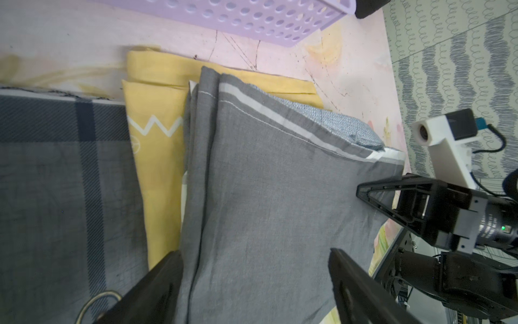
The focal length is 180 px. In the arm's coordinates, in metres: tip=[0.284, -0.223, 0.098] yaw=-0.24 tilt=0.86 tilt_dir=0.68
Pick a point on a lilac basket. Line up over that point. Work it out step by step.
Lilac basket: pixel (278, 22)
Where the gripper would land: (218, 240)
Gap right in the picture: about 0.050 m
Gap up in the picture: about 0.194 m
Picture right, in the arm's axes = (cos(yaw), sin(yaw)) = (cos(-0.24), sin(-0.24)) = (0.971, -0.238)
Picture up, in the arm's axes = (-sin(yaw), cos(yaw)) = (0.238, 0.971)
Move = gap right * picture right + gap up * picture up = 0.050 * (0.971, -0.238) + 0.194 * (0.238, 0.971) = (0.095, 0.176) m
Goal = tip + move = (0.284, -0.223) + (0.095, 0.176) = (0.379, -0.047) m
Length of the move = sqrt(0.095^2 + 0.176^2) = 0.200 m
Lined up before the move (within 0.02 m)? 0.200 >= 0.02, so no
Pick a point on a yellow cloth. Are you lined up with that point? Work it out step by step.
Yellow cloth: pixel (160, 73)
Where the gripper would land: (218, 240)
Gap right in the picture: about -0.047 m
Gap up in the picture: about 0.113 m
Picture right, in the arm's axes = (cos(yaw), sin(yaw)) = (cos(-0.24), sin(-0.24)) = (0.971, -0.238)
Picture up, in the arm's axes = (-sin(yaw), cos(yaw)) = (0.238, 0.971)
Move = gap right * picture right + gap up * picture up = -0.047 * (0.971, -0.238) + 0.113 * (0.238, 0.971) = (-0.019, 0.121) m
Goal = tip + move = (0.284, -0.223) + (-0.019, 0.121) = (0.265, -0.102) m
Length of the move = sqrt((-0.019)^2 + 0.121^2) = 0.122 m
Lined up (within 0.02 m)? 0.122 >= 0.02, so no
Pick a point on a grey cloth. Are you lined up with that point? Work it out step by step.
Grey cloth: pixel (274, 207)
Where the gripper would land: (218, 240)
Gap right in the picture: about 0.048 m
Gap up in the picture: about 0.021 m
Picture right, in the arm's axes = (cos(yaw), sin(yaw)) = (cos(-0.24), sin(-0.24)) = (0.971, -0.238)
Picture up, in the arm's axes = (-sin(yaw), cos(yaw)) = (0.238, 0.971)
Move = gap right * picture right + gap up * picture up = 0.048 * (0.971, -0.238) + 0.021 * (0.238, 0.971) = (0.052, 0.009) m
Goal = tip + move = (0.284, -0.223) + (0.052, 0.009) = (0.336, -0.214) m
Length of the move = sqrt(0.052^2 + 0.009^2) = 0.053 m
Lined up (within 0.02 m)? 0.053 >= 0.02, so no
